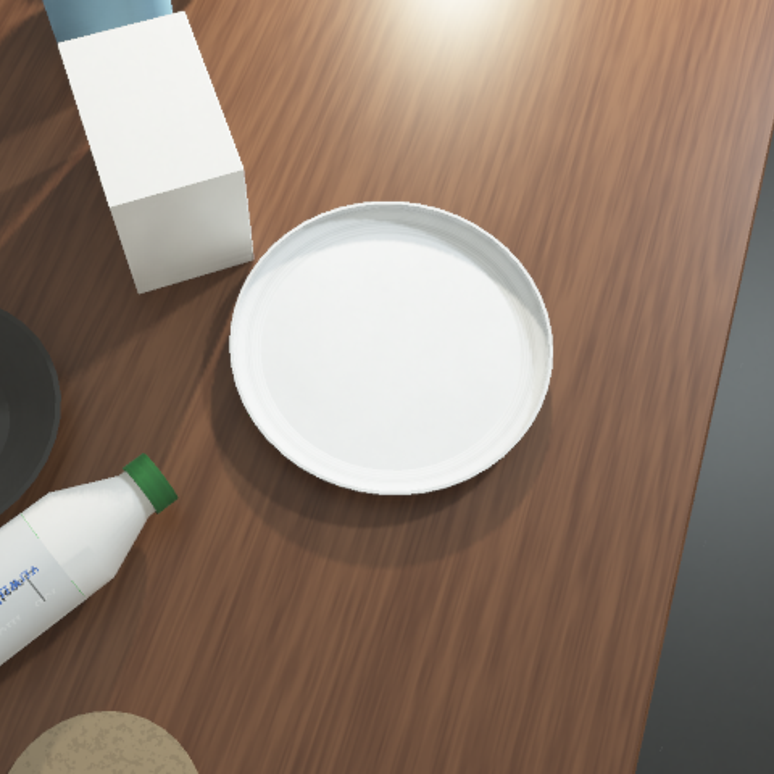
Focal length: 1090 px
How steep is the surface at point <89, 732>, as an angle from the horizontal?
~0 degrees

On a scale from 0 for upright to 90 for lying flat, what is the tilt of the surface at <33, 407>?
~57 degrees

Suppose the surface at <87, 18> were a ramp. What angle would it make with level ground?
~89 degrees

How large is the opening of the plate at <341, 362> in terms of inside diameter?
~179 millimetres

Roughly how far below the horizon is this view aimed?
~67 degrees

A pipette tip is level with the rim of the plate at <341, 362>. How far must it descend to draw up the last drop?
~10 millimetres

